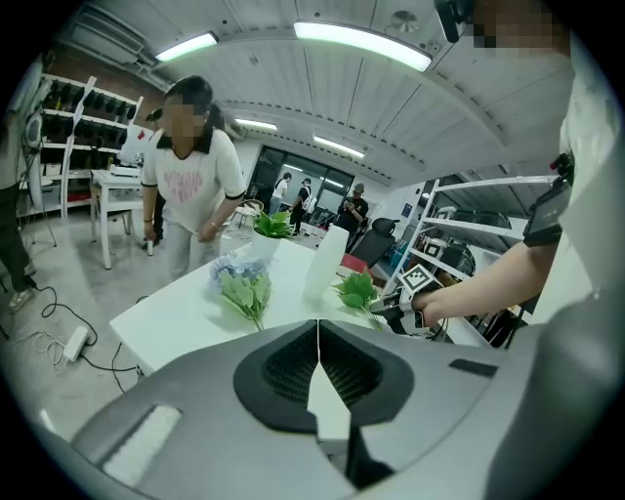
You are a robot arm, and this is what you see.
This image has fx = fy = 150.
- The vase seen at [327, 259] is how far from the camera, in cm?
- Approx. 36.7 centimeters
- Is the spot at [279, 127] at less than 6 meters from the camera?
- Yep
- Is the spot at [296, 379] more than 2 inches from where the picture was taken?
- Yep
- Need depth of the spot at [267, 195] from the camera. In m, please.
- Approx. 4.606 meters
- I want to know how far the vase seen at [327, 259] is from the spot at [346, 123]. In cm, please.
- Approx. 342.3 centimeters
